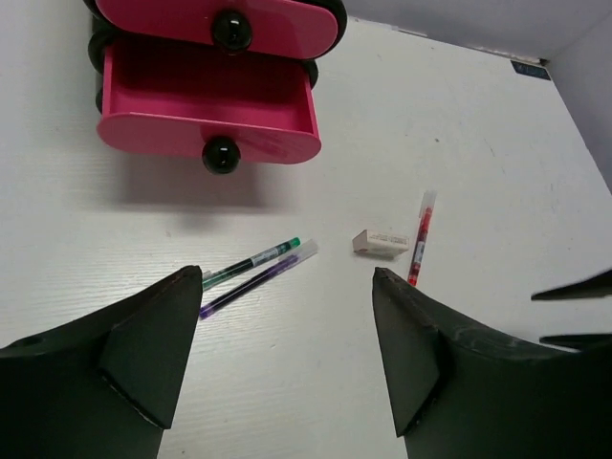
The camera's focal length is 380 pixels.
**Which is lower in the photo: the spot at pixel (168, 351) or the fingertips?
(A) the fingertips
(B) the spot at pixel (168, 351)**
(B) the spot at pixel (168, 351)

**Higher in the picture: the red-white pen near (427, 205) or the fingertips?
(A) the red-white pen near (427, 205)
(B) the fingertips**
(A) the red-white pen near (427, 205)

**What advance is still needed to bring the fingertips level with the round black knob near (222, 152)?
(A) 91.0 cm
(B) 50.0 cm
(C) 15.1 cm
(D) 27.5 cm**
(C) 15.1 cm

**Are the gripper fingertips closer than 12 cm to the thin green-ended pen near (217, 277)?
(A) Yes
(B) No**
(B) No

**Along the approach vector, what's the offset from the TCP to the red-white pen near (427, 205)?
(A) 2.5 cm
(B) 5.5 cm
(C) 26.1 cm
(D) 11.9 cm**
(C) 26.1 cm

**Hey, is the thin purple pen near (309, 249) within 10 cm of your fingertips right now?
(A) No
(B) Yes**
(A) No

